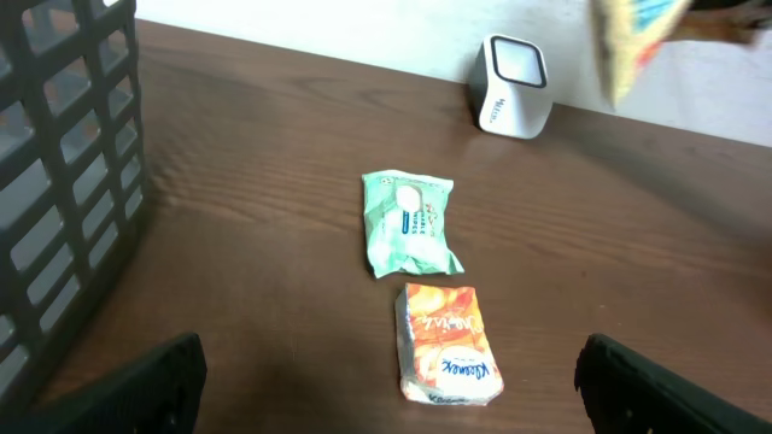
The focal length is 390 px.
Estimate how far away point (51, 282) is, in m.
0.172
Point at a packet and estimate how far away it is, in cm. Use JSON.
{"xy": [405, 198], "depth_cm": 31.6}
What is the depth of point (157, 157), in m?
0.328
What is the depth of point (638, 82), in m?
0.610
